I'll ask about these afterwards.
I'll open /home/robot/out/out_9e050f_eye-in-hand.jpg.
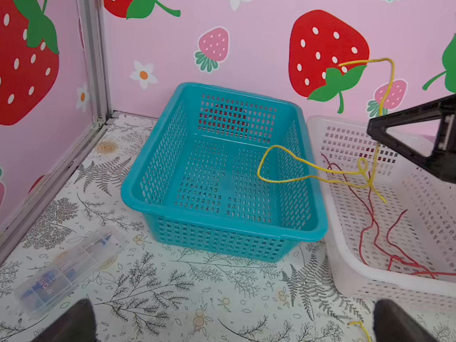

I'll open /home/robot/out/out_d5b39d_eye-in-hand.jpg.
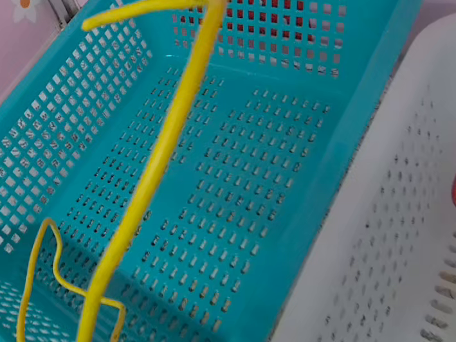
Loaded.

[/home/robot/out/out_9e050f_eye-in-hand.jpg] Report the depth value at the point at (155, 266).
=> 40.7cm.
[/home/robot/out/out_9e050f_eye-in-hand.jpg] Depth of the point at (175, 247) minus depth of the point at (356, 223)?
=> Approximately -7.9cm.
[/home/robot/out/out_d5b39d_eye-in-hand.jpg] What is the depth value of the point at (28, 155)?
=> Roughly 36.2cm from the viewpoint.
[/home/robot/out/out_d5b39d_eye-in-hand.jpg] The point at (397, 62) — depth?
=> Somewhere near 31.4cm.
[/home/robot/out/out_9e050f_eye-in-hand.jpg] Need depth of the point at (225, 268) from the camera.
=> Close to 41.7cm.
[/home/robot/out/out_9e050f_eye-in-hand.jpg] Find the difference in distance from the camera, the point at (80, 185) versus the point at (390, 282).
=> 17.6cm, approximately.
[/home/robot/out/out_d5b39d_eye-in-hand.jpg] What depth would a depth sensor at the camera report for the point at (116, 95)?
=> 43.9cm.
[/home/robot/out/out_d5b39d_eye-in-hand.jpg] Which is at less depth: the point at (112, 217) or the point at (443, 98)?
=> The point at (443, 98).
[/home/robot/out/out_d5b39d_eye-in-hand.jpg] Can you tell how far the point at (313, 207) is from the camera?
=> The camera is 25.4cm from the point at (313, 207).
